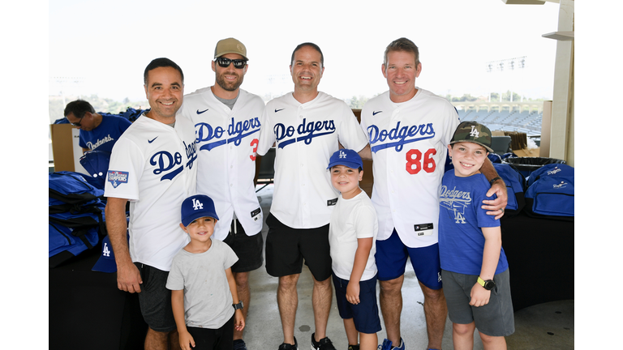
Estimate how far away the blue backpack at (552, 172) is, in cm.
308.4
